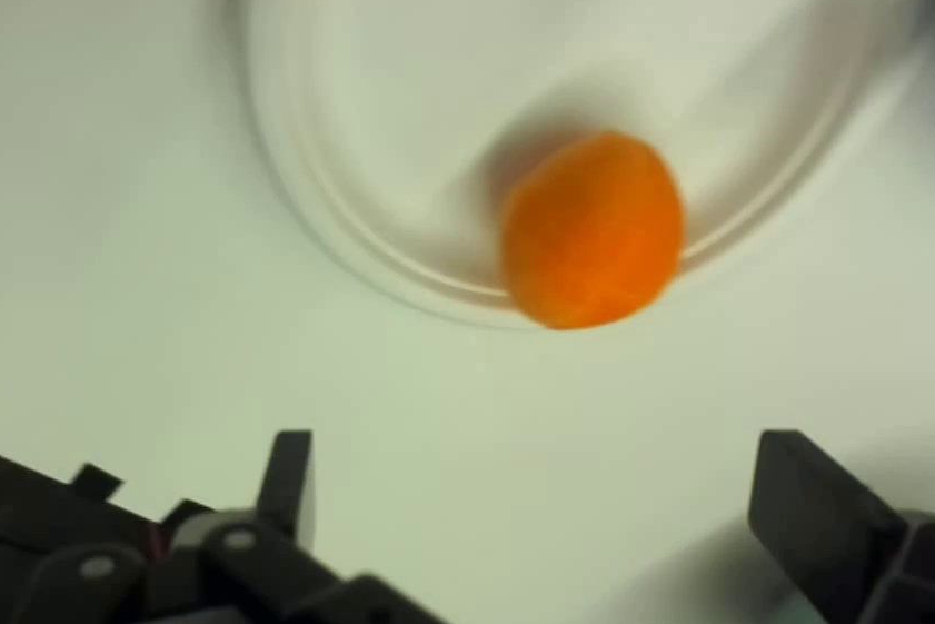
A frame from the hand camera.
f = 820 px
distance camera to the orange ball ... 221 millimeters
the orange ball grip opening ... 54 millimeters
the white plate depth estimate ... 230 millimeters
